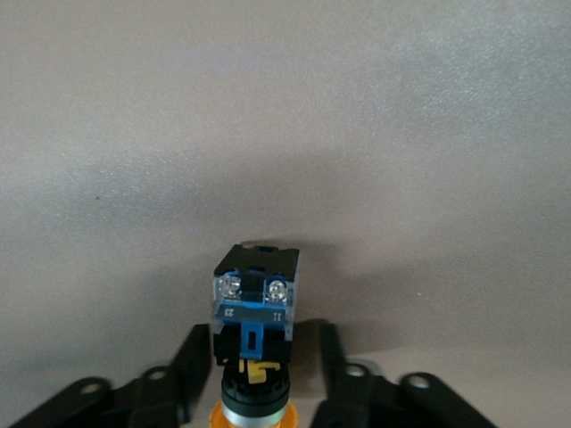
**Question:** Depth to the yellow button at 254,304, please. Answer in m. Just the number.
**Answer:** 0.124

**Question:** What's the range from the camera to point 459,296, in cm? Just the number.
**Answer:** 15.1

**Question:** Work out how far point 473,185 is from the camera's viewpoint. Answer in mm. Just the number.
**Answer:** 141

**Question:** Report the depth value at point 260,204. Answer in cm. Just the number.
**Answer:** 15.1

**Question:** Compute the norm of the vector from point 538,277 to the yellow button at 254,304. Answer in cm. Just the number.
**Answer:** 12.1

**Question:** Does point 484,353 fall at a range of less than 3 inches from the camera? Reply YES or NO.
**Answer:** NO

